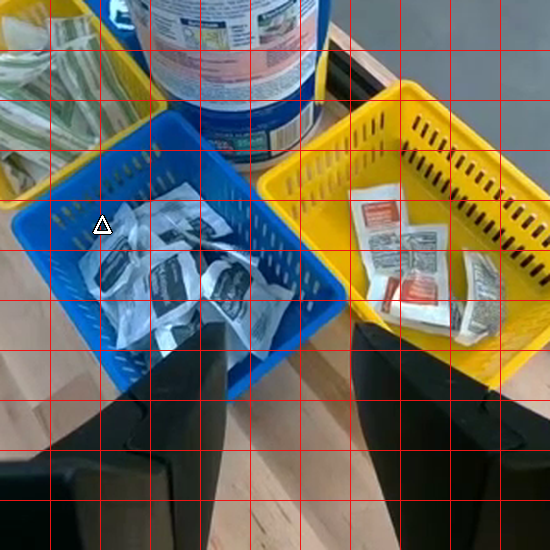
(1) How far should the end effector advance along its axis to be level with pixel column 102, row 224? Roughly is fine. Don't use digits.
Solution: nine inches
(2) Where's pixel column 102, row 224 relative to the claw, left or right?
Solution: left
